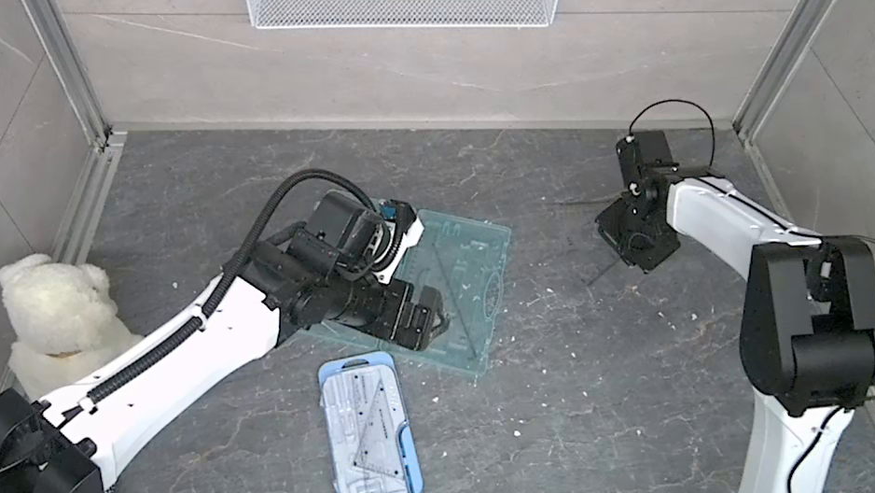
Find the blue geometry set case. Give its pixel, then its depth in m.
(376, 457), 0.849 m
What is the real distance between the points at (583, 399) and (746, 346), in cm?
35.9
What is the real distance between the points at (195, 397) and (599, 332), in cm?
64.4
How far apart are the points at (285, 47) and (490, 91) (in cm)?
36.6
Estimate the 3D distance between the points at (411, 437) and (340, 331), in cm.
18.7
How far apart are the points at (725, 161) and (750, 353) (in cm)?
67.4
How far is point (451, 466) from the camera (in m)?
0.859
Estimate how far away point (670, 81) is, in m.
1.200
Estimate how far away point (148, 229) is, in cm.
109.6
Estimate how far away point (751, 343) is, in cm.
58.5
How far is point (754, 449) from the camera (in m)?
0.622
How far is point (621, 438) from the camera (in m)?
0.879
